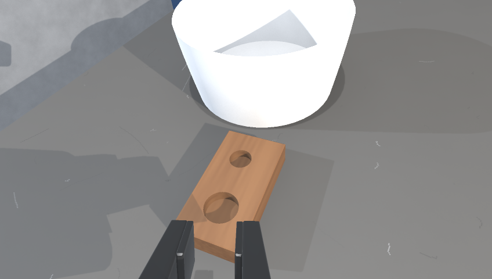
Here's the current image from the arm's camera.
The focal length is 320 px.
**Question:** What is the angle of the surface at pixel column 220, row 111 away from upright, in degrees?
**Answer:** around 9 degrees

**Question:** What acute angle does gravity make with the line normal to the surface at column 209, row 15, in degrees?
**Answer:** around 83 degrees

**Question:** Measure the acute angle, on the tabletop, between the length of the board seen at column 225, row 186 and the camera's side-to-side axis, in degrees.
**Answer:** around 68 degrees

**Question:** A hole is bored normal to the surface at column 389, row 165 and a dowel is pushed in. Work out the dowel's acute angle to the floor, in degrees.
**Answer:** around 90 degrees

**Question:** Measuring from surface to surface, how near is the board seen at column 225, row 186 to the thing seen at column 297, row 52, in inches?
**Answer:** around 0.6 in

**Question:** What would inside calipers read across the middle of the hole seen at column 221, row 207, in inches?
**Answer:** around 0.7 in

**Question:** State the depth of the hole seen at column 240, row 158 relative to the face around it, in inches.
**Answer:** around 0.2 in

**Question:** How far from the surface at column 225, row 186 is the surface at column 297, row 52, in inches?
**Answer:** around 3.0 in

